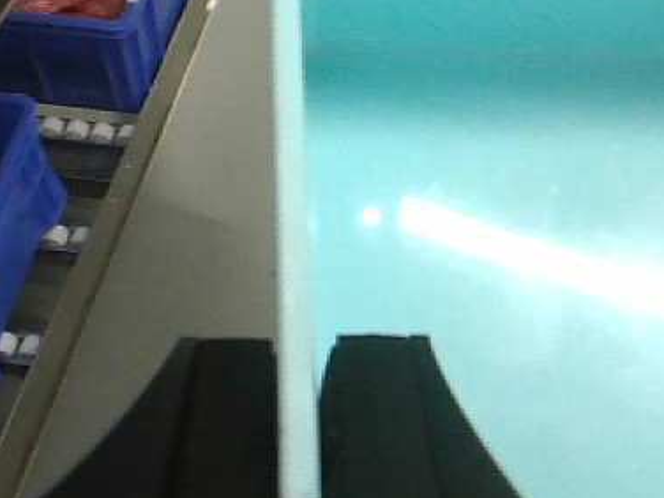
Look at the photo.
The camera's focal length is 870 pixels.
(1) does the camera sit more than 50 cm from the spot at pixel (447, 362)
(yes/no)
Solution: No.
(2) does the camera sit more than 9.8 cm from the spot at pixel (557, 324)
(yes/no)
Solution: Yes.
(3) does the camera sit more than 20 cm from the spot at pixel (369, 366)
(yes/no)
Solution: No.
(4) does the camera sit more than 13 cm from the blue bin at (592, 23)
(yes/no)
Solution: Yes.
